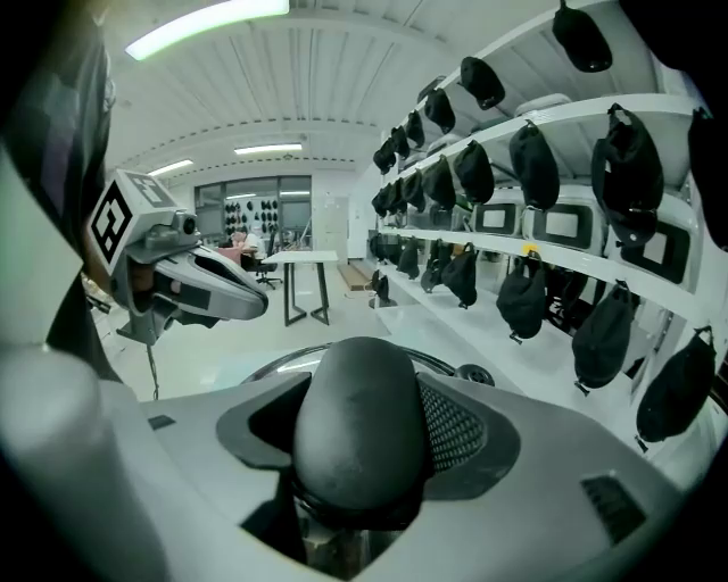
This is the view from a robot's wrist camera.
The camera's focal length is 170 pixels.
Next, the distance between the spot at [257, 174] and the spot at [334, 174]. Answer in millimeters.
about 2075 mm
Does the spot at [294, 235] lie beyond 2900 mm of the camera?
yes
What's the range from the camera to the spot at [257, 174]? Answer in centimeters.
about 359.7 cm
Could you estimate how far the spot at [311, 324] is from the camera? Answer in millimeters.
about 1868 mm
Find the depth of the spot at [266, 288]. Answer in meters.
about 2.962 m
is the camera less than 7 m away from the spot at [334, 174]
yes
